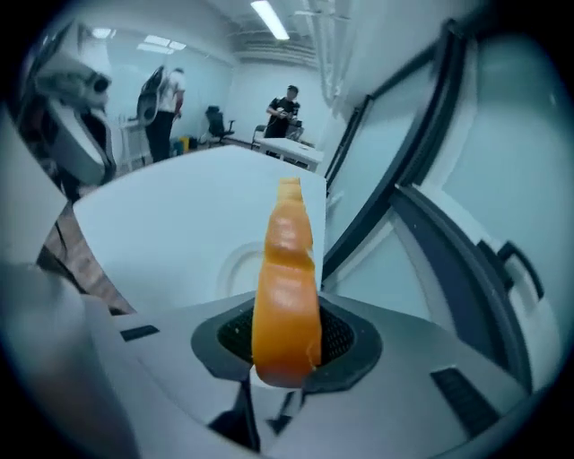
The distance from the camera to the spot at (397,299) is 331 mm.
The distance between the lens and the spot at (331,150) is 2736 mm.
The distance from the camera to the spot at (202,198) is 280 mm.
Ranking the spot at (223,277) and the spot at (400,263) by depth, the farther comes out as the spot at (400,263).
